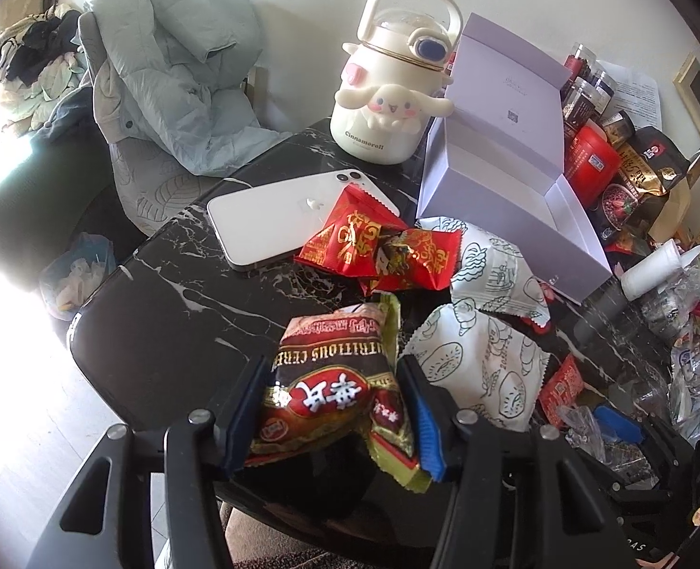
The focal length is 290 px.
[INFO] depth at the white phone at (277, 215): 20.3 cm.
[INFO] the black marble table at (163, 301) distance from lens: 15.2 cm.
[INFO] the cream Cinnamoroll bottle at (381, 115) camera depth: 21.9 cm.
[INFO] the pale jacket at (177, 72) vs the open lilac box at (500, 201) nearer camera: The open lilac box.
